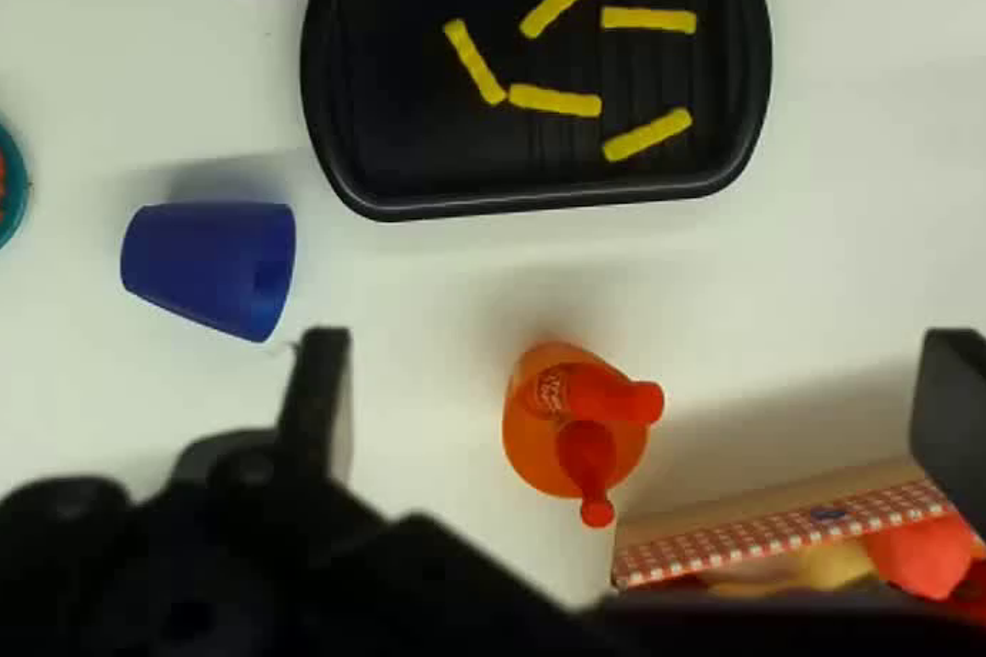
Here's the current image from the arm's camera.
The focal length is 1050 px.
the blue cup near (210, 250) span across: 66 mm
range to the blue cup near (210, 250): 551 mm
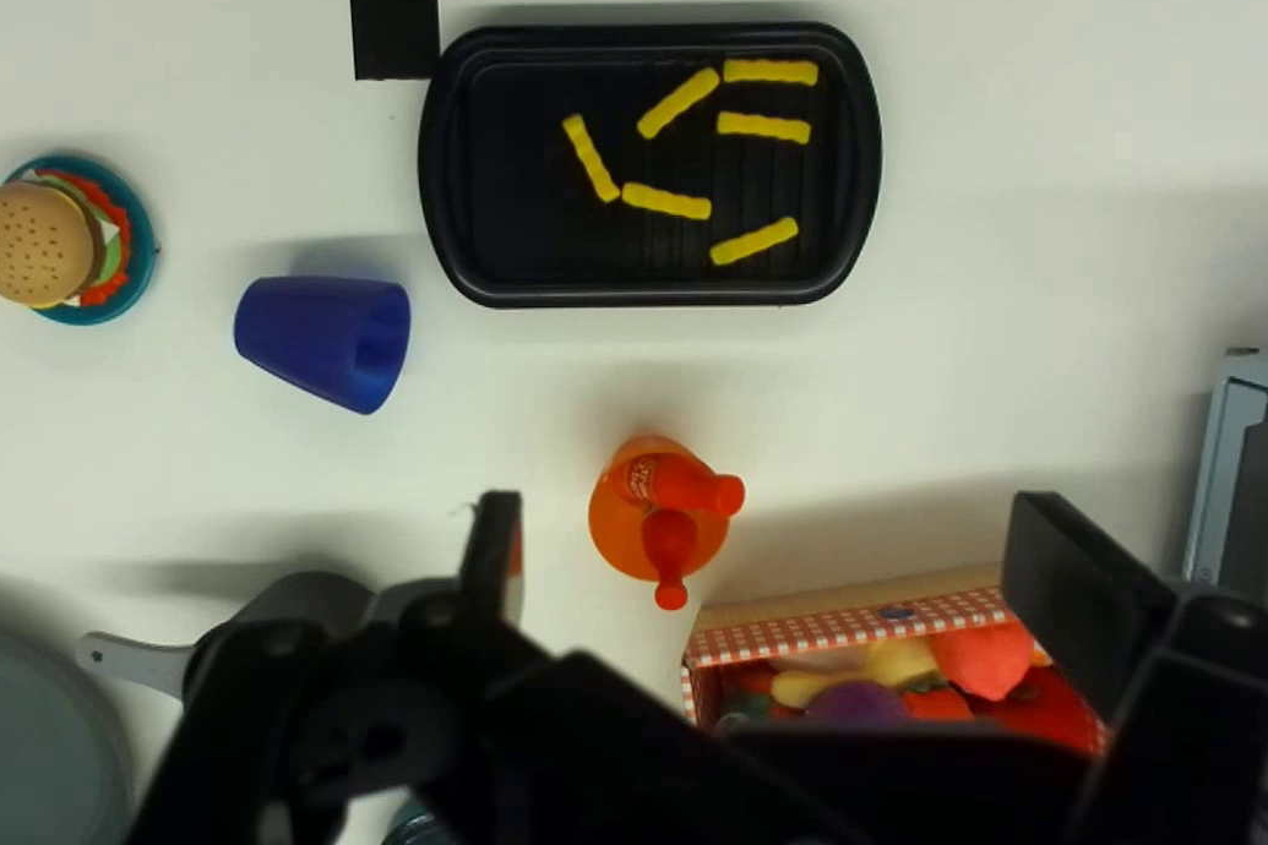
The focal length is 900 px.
the black tray near (542, 246) span across: 152 mm
range to the black tray near (542, 246): 531 mm
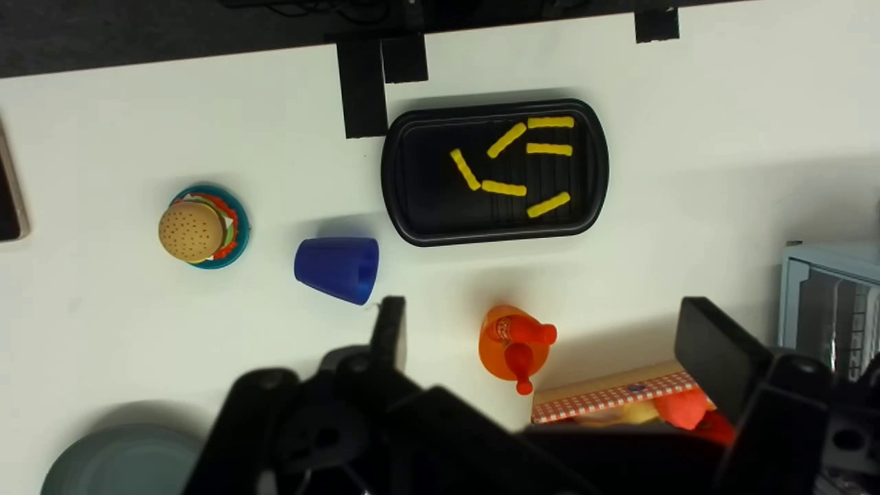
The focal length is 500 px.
range to the blue cup near (337, 260): 549 mm
